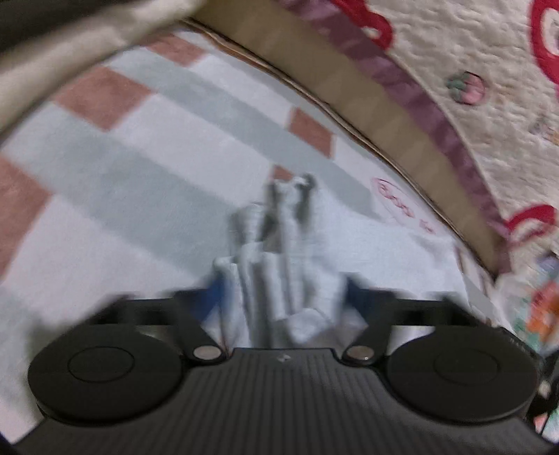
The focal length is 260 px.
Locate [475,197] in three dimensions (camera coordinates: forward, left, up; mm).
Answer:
(439, -407, 41)

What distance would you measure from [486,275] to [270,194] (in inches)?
28.97

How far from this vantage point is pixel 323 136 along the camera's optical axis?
331mm

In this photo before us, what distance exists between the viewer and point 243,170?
21.9 centimetres

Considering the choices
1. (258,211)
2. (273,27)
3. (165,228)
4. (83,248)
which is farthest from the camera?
(273,27)

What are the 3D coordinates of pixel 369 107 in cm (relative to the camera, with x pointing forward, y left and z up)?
(38.0, -14.0, 17.4)

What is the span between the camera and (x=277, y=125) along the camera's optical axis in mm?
282

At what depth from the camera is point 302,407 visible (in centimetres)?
4.5

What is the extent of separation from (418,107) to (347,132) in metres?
0.127

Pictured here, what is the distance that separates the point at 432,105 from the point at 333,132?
0.174 metres

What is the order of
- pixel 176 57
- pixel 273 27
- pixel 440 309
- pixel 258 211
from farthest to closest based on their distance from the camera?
pixel 273 27, pixel 176 57, pixel 258 211, pixel 440 309

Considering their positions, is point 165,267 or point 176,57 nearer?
point 165,267

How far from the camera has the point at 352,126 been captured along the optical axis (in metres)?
0.410

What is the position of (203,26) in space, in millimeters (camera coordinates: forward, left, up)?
(308, 119, 287)

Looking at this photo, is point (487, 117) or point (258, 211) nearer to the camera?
point (258, 211)

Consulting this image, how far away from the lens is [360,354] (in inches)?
2.42

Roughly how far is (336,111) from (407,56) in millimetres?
151

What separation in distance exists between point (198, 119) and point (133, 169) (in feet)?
0.276

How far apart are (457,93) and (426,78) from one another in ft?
0.198

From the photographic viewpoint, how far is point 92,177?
138 mm

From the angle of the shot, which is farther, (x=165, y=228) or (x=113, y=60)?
(x=113, y=60)

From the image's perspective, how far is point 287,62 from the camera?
350mm

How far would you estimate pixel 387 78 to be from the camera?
0.330 m
